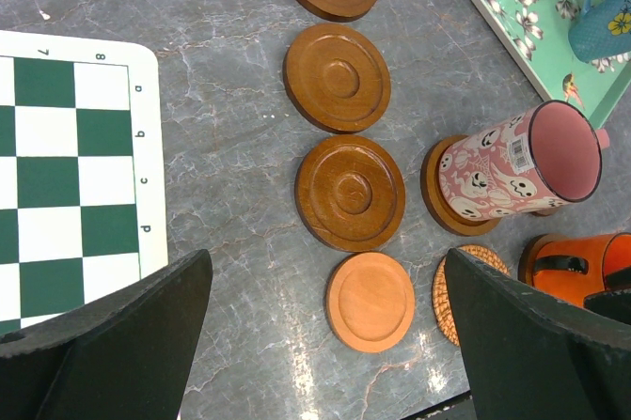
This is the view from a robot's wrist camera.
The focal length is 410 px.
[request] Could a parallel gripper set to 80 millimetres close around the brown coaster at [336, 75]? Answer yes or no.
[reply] No
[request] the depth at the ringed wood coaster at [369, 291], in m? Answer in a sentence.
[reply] From the lens, the ringed wood coaster at [369, 291] is about 0.370 metres away.
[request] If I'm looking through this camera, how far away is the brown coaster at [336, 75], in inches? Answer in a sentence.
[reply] In camera coordinates, the brown coaster at [336, 75] has a depth of 15.4 inches.
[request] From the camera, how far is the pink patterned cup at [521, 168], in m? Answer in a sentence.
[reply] Looking through the camera, the pink patterned cup at [521, 168] is about 0.320 metres away.
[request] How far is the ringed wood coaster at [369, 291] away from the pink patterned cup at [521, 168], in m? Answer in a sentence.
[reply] distance from the ringed wood coaster at [369, 291] to the pink patterned cup at [521, 168] is roughly 0.165 metres
